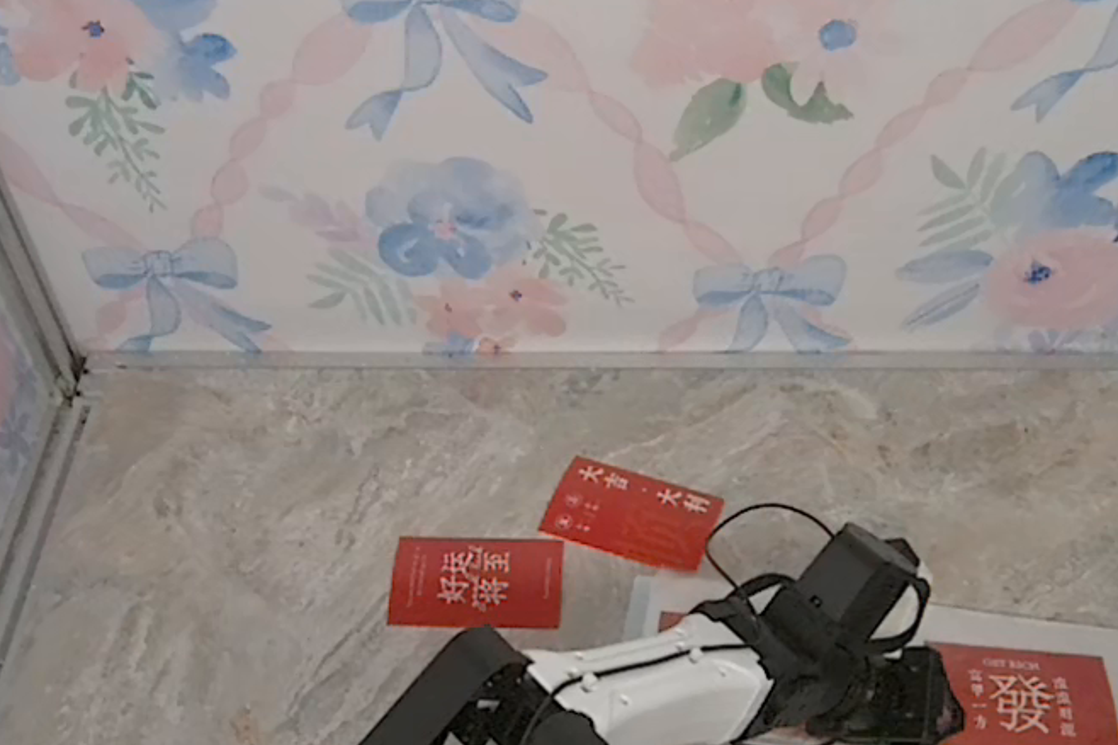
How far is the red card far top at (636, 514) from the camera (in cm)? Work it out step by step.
True span ≈ 14.2 cm
Endpoints: (558, 492), (713, 537)
Span in the image = √((713 − 558)² + (537 − 492)²) = 161 px
Focal length ≈ 1270 px
Distance from the camera = focal length × true span ÷ span in the image = 1270 × 14.2 ÷ 161 = 112.0 cm
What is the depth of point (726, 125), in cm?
107.3
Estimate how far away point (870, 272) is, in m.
1.20
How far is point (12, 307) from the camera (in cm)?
117.1
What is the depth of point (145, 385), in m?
1.22
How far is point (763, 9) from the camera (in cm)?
98.7
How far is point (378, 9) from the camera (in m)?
0.99
